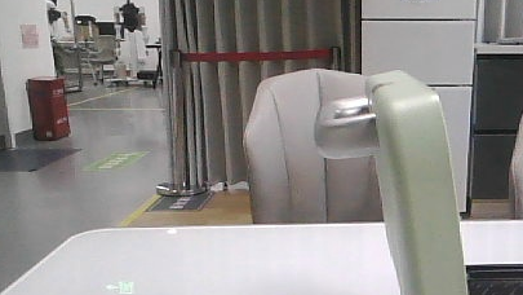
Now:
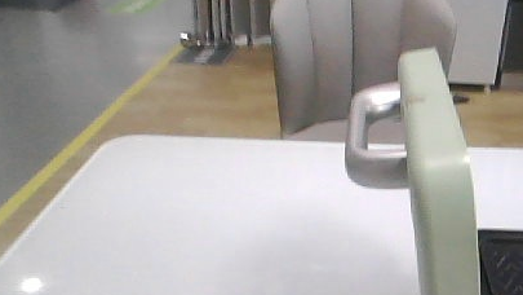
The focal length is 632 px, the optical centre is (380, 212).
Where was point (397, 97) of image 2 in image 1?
[365, 102]
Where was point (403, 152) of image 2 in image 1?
[372, 122]
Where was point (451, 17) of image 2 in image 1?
hidden
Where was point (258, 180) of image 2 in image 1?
[232, 257]
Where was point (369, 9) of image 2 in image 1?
hidden
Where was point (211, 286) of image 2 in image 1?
out of view
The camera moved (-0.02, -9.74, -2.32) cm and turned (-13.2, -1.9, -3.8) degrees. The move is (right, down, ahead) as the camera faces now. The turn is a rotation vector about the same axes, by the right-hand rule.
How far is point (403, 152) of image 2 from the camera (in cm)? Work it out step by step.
Same point in image 1: (372, 122)
Lens distortion: small
Without the rotation = (372, 122) rotated by (13.2, 1.9, 3.8) degrees = (405, -34)
Disparity in y = -34 - 152 = -186 px
Pixels from centre = -34 - 212 = -246 px
Depth = (focal length × move down - pixels from centre × move ahead) / disparity = (632 × (-9.74) - (-246) × (-2.32)) / (-186) = (-6155.68 - 570.72) / (-186) = -6726.4 / (-186) = 36.2 cm
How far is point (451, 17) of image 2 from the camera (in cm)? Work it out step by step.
Same point in image 1: hidden, so can't triangulate
Depth ≈ 163.6 cm
